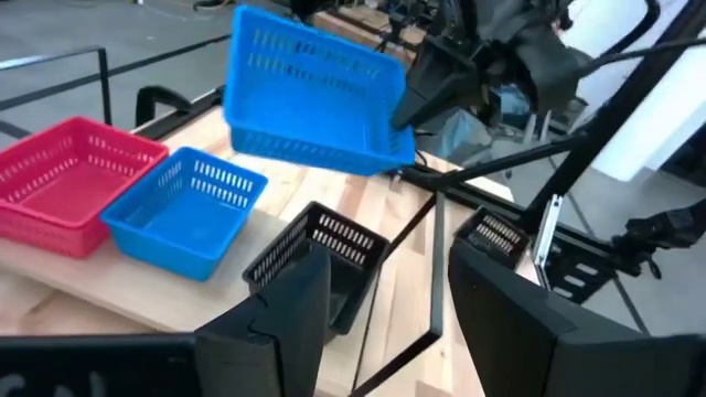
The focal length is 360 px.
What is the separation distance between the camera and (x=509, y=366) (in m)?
0.073

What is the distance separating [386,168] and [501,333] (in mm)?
221

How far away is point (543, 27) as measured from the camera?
10.77 inches

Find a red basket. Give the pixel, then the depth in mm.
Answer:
(66, 175), 403 mm

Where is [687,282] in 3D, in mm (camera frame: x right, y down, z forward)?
(2650, 648, 2831)

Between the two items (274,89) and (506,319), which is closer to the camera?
(506,319)

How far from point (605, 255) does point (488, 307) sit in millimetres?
888

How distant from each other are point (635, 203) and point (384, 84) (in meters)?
4.643

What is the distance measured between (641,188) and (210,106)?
208.89 inches

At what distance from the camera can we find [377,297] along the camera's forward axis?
49.8cm

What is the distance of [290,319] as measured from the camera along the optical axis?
6.4 centimetres

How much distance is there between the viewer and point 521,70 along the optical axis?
27.7 cm

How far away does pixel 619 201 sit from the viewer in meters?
3.720

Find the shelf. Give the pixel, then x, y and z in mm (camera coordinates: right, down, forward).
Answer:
[94, 278], at (-246, 72, 332)

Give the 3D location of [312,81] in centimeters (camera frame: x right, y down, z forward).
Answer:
(-3.9, -10.7, 31.5)

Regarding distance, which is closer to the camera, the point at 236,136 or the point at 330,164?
the point at 236,136

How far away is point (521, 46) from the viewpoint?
27.2cm

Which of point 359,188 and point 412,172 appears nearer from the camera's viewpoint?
point 359,188

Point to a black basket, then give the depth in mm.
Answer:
(351,277), 455 mm

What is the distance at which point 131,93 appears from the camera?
2.203 metres
